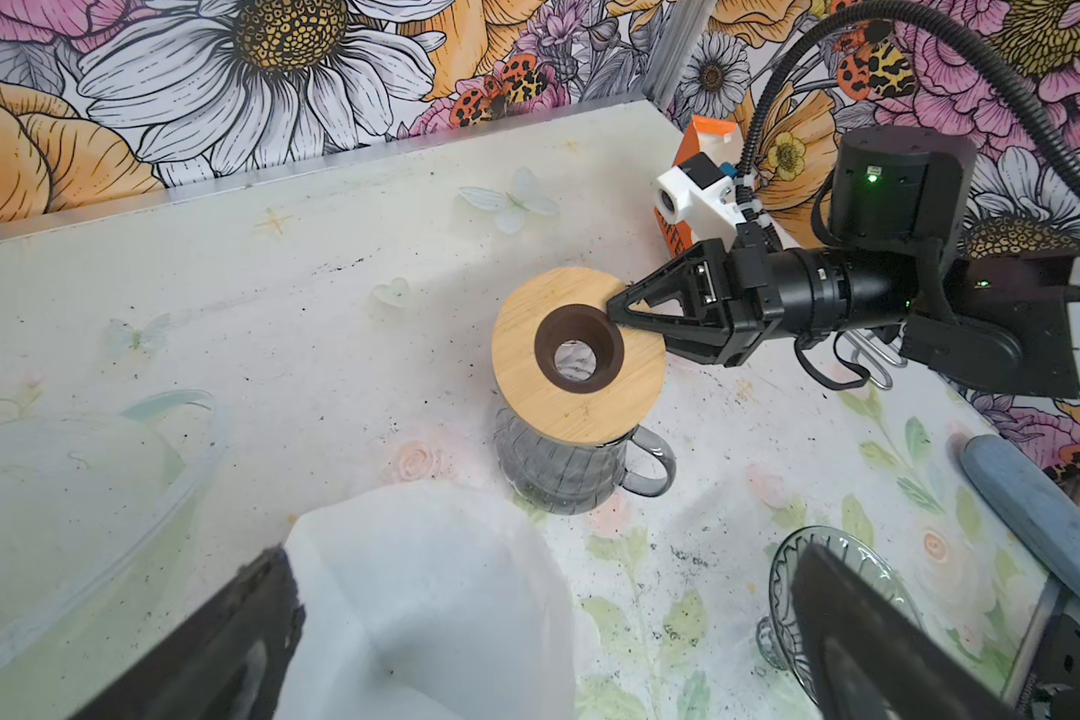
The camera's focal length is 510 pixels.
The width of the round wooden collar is 9 cm.
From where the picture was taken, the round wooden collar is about 33 cm away.
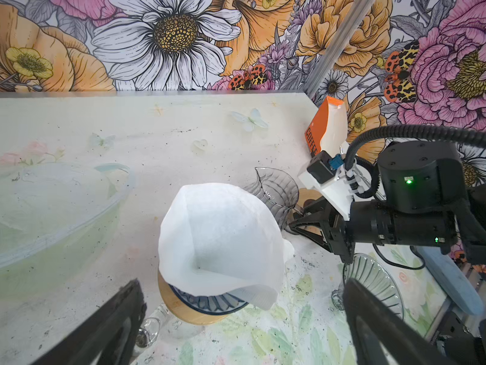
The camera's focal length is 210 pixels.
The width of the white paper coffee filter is 11 cm.
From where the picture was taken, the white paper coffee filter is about 22 cm away.
